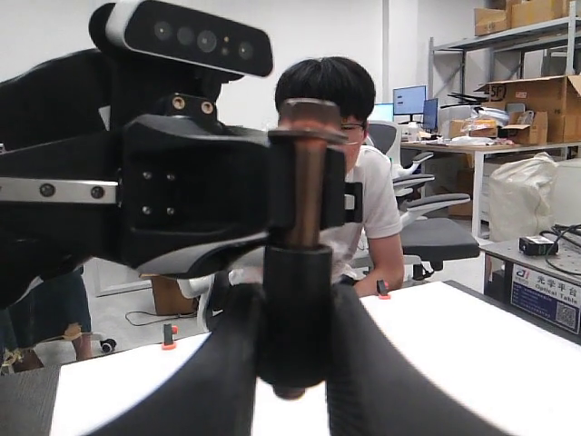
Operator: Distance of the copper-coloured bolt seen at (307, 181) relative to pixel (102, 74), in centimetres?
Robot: roughly 13.5 cm
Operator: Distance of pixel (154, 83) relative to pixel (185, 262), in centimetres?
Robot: roughly 8.7 cm
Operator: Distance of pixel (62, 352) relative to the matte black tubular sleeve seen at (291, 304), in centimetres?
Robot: roughly 202.2 cm
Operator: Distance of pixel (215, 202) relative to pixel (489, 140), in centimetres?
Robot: roughly 341.2 cm
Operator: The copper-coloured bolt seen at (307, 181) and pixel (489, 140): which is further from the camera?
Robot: Pixel (489, 140) is farther.
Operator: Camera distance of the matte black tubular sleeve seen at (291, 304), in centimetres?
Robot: Maybe 10.4 cm.
